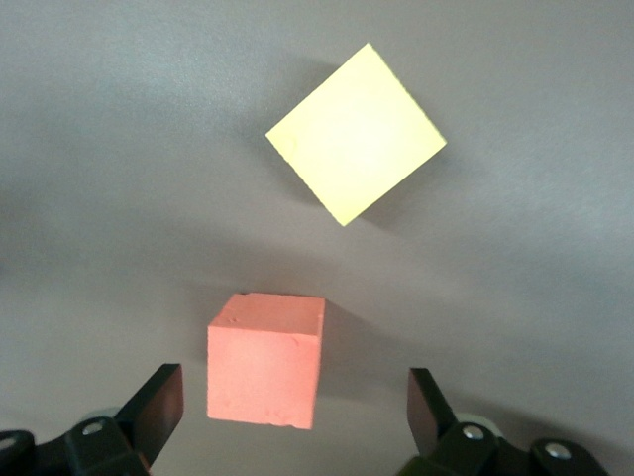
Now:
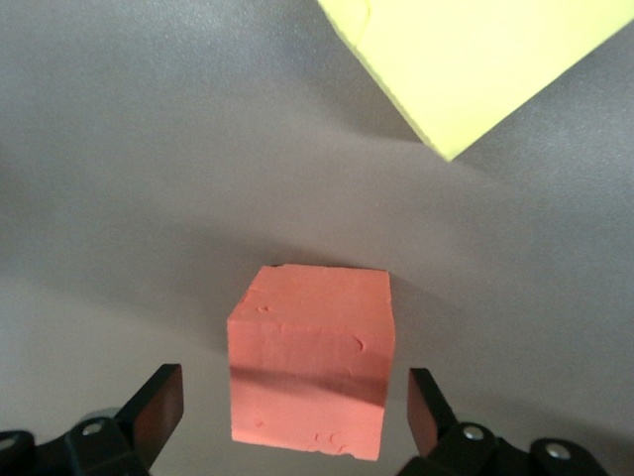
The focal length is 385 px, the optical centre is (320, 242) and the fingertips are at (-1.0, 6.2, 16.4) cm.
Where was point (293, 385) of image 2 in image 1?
[251, 373]
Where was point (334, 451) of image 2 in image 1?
[280, 423]
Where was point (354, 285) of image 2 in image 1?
[298, 306]
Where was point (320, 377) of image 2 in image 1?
[270, 367]
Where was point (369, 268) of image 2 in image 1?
[310, 296]
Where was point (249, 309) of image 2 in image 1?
[223, 320]
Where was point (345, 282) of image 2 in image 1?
[292, 304]
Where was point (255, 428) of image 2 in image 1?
[224, 407]
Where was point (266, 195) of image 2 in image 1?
[238, 243]
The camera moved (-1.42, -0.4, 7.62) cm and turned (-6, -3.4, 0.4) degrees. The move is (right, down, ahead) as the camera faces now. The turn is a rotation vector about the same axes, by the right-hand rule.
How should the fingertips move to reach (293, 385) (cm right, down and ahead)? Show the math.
In image 1: (251, 373)
Lens distortion: small
Corrected for the turn = (251, 373) rotated by (6, 3.4, -0.4) degrees = (277, 329)
Shift in y = 329 - 385 = -56 px
Pixels from centre = 329 - 242 = 87 px
Depth = (focal length * move down - pixels from centre * move ahead) / shift = (385 * (-0.4) - 87 * 7.62) / (-56) = (-154 - 662.94) / (-56) = -816.94 / (-56) = 14.6 cm
Right of the camera = (x - centre x) * depth / focal length = (293 - 320) * 14.6 / 385 = -1.0 cm
Down from the camera = (y - centre y) * depth / focal length = (385 - 242) * 14.6 / 385 = 5.4 cm
From the fingertips = (right, down, depth) - fingertips = (-1.0, 5.4, 14.6) - (-1.0, 6.2, 16.4) = (0.0, -0.8, -1.8) cm
Would closing now pinch that exact spot? yes
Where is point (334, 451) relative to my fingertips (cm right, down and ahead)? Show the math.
In image 1: (280, 423)
Lens distortion: small
Corrected for the turn = (280, 423) rotated by (6, 3.4, -0.4) degrees = (305, 375)
Shift in y = 375 - 451 = -76 px
Pixels from centre = 375 - 242 = 133 px
Depth = (focal length * move down - pixels from centre * move ahead) / shift = (385 * (-0.4) - 133 * 7.62) / (-76) = (-154 - 1013.46) / (-76) = -1167.46 / (-76) = 15.4 cm
Right of the camera = (x - centre x) * depth / focal length = (334 - 320) * 15.4 / 385 = 0.6 cm
Down from the camera = (y - centre y) * depth / focal length = (451 - 242) * 15.4 / 385 = 8.4 cm
From the fingertips = (right, down, depth) - fingertips = (0.6, 8.4, 15.4) - (-1.0, 6.2, 16.4) = (1.6, 2.2, -1.0) cm
Would closing now pinch that exact spot? no
